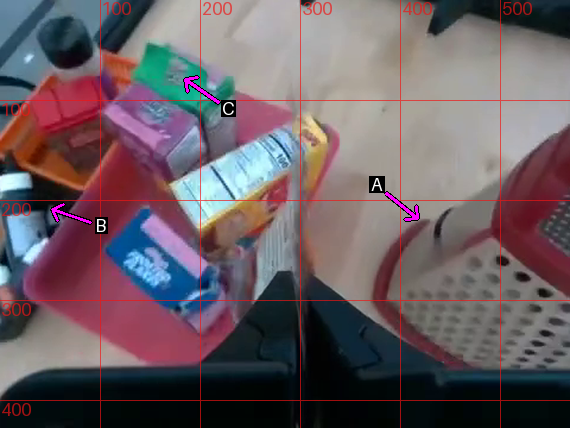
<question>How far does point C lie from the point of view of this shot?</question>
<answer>Somewhere near 306 mm.</answer>
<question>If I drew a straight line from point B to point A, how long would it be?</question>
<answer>Best guess: 371 mm.</answer>
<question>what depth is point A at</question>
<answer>Looks like 404 mm.</answer>
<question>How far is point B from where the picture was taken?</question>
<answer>I'd say 370 mm.</answer>
